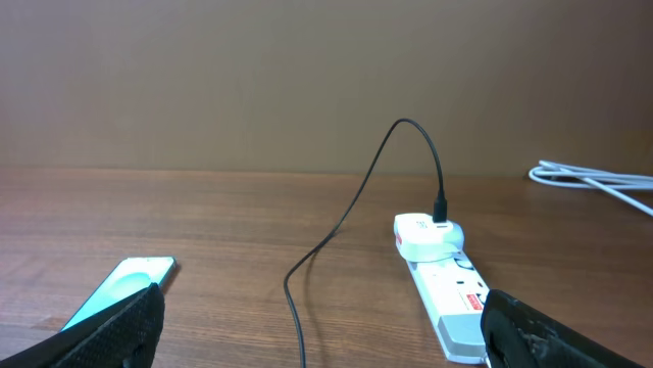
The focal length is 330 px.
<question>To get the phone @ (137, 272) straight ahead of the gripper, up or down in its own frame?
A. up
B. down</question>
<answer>B</answer>
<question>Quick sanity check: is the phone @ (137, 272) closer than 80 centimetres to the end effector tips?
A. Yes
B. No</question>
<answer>A</answer>
